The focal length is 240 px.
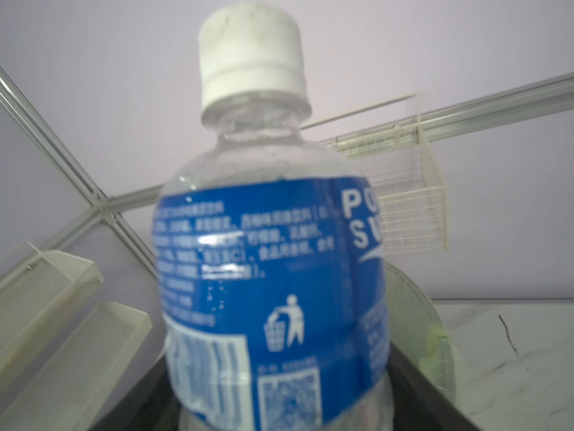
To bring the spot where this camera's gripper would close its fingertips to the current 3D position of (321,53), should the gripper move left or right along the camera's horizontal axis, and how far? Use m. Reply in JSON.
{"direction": "right", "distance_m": 0.051}

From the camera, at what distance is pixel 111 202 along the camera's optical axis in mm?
608

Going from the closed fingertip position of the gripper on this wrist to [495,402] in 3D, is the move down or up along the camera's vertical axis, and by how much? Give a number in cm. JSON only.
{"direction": "down", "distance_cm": 23.1}

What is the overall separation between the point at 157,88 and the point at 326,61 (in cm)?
29.4

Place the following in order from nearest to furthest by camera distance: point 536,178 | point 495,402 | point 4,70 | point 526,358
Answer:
point 536,178
point 495,402
point 526,358
point 4,70

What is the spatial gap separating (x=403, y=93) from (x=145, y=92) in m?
0.428

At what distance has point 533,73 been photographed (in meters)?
0.299

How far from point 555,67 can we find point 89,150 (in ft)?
2.672

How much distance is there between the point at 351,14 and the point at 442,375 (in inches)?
14.87

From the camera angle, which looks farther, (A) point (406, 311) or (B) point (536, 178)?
(B) point (536, 178)

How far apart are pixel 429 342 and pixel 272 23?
0.967 ft

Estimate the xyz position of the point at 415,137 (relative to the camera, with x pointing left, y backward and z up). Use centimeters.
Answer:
(-18.7, -35.7, 10.7)

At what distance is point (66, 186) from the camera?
57.4 centimetres

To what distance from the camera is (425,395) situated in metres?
0.065

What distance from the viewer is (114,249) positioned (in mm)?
663

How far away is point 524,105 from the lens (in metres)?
0.312

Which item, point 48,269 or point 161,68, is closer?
point 161,68

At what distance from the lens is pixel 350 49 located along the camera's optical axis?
0.320m

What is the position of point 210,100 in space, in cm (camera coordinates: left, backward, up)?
(2.2, -6.8, 3.1)

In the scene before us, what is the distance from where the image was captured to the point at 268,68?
6.6 cm

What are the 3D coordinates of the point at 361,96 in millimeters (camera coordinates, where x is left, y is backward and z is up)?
(-108, -350, 162)

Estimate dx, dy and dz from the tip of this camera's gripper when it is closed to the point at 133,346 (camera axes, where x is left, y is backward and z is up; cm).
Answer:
(34.0, -44.0, -22.4)

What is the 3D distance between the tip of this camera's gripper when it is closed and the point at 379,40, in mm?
356

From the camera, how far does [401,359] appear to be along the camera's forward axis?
7.9 cm

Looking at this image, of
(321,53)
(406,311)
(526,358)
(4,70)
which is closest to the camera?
(406,311)

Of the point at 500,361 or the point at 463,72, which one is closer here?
the point at 463,72

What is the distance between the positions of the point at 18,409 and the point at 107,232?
14.11 inches
